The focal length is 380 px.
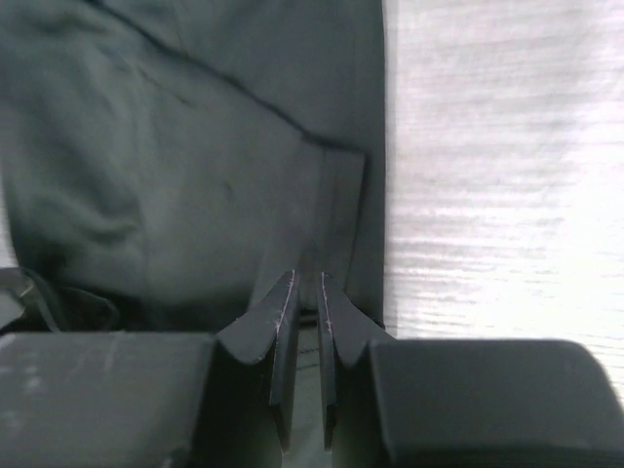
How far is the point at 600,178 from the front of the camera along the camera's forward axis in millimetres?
141

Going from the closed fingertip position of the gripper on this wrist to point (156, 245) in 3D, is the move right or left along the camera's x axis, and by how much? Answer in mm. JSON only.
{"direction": "left", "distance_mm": 81}

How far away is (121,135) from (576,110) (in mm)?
205

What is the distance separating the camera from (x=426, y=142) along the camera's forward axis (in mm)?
154

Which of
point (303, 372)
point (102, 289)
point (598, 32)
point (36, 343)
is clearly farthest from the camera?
point (102, 289)

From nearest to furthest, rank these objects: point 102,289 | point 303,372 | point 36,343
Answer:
point 36,343 < point 303,372 < point 102,289

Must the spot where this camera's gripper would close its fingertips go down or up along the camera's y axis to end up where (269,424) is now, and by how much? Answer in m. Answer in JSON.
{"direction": "down", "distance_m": 0.019}

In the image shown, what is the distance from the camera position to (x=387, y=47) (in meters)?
0.152

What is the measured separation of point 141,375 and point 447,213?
0.145 m

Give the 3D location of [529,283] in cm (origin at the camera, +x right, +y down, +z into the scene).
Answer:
(8.8, 2.0, 15.4)

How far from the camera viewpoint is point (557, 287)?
0.498ft

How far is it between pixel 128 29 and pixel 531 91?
18.0 cm

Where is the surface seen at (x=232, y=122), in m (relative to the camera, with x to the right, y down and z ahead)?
(-0.039, -0.053, 0.182)

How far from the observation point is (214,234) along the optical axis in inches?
7.68

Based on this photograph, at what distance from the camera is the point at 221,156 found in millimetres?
188

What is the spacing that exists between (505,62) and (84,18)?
194 mm

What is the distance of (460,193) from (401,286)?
0.153ft

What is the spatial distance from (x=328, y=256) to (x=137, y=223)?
4.19 inches

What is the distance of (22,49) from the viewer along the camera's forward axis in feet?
0.651

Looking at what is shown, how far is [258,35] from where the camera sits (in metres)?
0.167

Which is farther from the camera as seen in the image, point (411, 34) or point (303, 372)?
point (303, 372)

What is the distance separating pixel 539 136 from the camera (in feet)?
0.471

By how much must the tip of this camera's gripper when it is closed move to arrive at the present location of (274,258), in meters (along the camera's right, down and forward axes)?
(-0.016, -0.006, 0.037)

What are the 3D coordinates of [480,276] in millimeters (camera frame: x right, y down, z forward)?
(70, 18, 159)

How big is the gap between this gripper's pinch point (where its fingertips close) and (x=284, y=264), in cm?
3.7

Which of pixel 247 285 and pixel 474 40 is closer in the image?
pixel 474 40

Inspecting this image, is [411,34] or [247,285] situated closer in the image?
[411,34]
